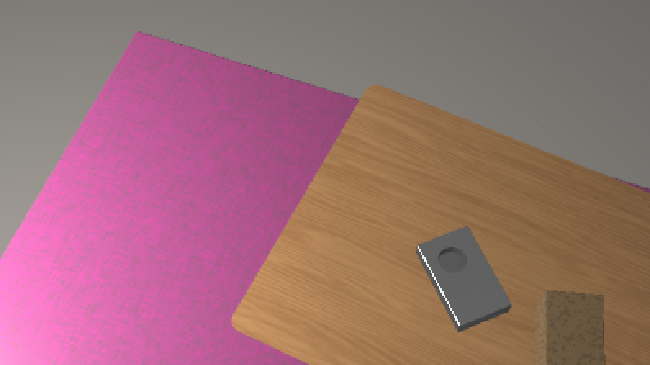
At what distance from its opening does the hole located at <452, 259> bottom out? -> roughly 1.2 centimetres
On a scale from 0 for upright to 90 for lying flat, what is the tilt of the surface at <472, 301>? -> roughly 90 deg
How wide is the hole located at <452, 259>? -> roughly 3.1 centimetres
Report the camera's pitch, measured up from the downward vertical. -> roughly 31 deg
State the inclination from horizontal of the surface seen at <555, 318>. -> roughly 0 deg
